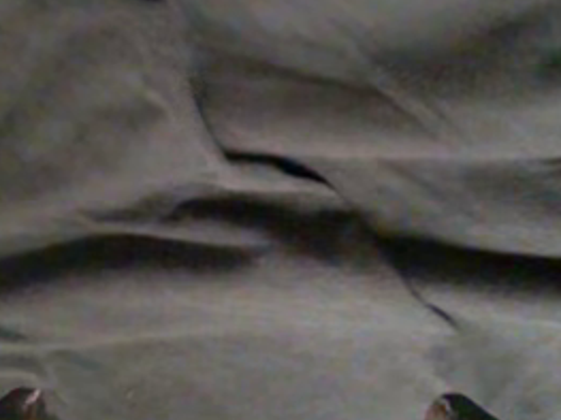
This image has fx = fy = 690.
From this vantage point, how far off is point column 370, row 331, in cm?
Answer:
Approximately 25 centimeters.
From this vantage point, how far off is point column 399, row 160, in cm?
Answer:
Approximately 23 centimeters.
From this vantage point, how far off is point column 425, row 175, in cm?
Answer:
Approximately 23 centimeters.
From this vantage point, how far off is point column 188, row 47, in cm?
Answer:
Approximately 23 centimeters.
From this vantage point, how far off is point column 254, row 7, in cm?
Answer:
Approximately 22 centimeters.
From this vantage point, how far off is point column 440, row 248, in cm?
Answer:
Approximately 23 centimeters.
